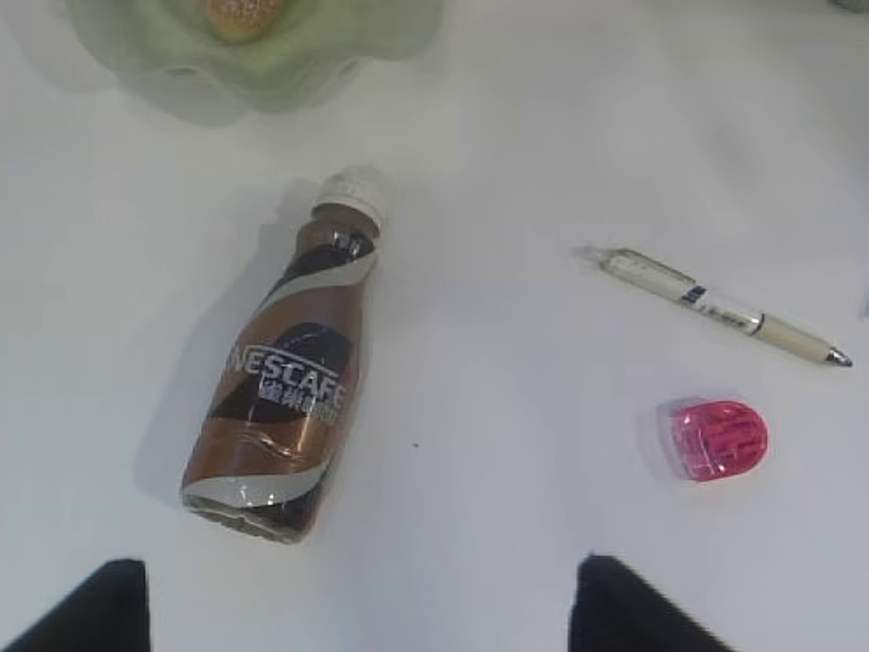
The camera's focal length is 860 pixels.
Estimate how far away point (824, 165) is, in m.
0.47
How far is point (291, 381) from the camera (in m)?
0.35
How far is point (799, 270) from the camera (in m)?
0.46
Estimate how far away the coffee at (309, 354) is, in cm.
36.9
